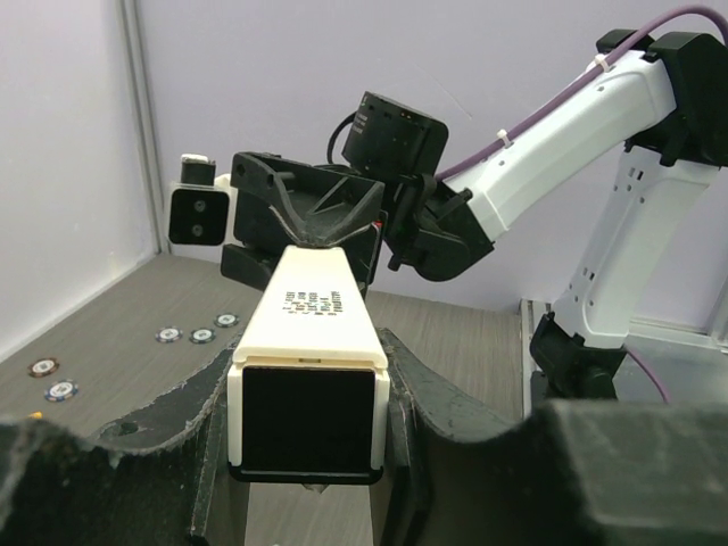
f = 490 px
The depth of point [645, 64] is 0.392 m.
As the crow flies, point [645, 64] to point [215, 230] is 0.352 m.
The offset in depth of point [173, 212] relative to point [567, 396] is -0.207 m.
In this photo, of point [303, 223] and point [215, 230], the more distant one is point [215, 230].
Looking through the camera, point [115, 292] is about 0.843 m away.
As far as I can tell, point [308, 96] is 0.817 m from the camera.
